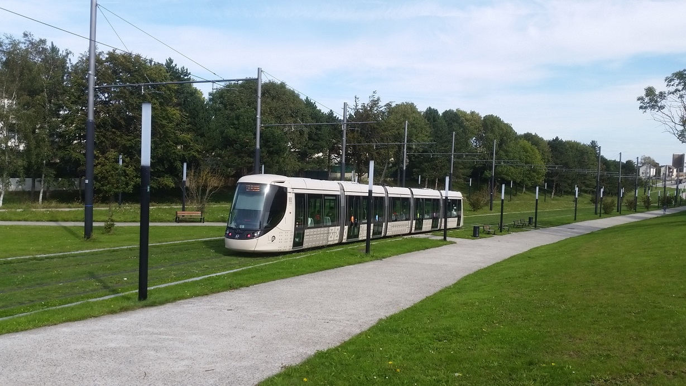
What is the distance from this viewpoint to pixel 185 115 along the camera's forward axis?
65.4m

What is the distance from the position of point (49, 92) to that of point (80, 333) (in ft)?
177

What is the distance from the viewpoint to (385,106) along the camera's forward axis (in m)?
69.1

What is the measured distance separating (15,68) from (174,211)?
21255 millimetres

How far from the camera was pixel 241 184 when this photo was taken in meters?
19.9

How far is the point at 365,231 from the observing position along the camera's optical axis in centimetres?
2692

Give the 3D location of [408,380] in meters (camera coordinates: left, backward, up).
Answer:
(-0.68, -6.01, -1.97)

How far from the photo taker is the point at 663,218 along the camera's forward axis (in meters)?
44.8

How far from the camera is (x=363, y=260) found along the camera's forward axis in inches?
752

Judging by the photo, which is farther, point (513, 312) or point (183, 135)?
point (183, 135)

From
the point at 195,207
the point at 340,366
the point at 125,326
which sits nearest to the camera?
the point at 340,366

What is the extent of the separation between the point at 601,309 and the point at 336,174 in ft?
229

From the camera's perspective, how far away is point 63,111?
55.3 meters

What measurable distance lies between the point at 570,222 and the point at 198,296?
48182 millimetres

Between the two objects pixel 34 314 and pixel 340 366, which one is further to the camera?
pixel 34 314

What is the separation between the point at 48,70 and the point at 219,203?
22.7 meters

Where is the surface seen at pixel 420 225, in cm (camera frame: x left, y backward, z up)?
(-451, -3359, -188)

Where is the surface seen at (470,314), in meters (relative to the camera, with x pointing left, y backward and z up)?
(-2.13, -9.56, -2.02)

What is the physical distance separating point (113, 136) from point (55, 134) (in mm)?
6539

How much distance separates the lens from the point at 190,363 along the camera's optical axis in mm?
6727

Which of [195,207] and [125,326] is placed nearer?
[125,326]

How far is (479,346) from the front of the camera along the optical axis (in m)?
7.27

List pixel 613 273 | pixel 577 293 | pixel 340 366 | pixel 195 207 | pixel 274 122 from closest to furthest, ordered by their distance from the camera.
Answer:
pixel 340 366, pixel 577 293, pixel 613 273, pixel 195 207, pixel 274 122
